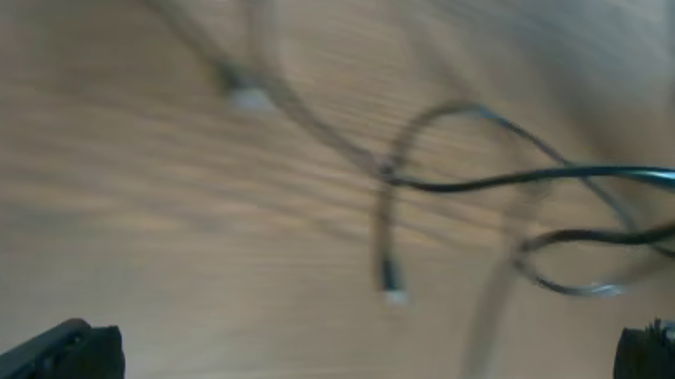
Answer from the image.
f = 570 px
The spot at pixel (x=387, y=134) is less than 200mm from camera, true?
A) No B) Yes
A)
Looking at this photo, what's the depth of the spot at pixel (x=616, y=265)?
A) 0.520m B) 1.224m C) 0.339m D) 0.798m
A)
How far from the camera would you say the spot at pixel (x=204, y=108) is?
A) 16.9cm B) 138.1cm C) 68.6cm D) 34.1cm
D)
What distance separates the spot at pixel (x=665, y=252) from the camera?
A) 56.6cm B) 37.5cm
A)
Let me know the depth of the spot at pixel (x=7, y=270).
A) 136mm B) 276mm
B)
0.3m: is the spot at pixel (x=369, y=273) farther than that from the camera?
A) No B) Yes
B)
